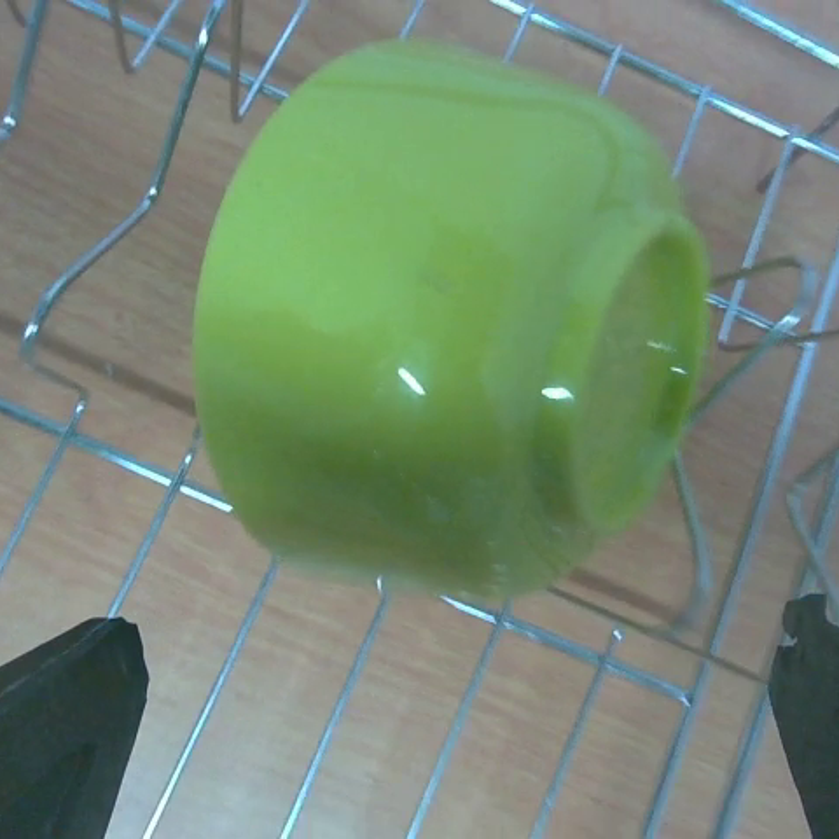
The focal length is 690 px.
the lime green bowl grasp width = 92 millimetres.
camera range to the lime green bowl = 97 millimetres.
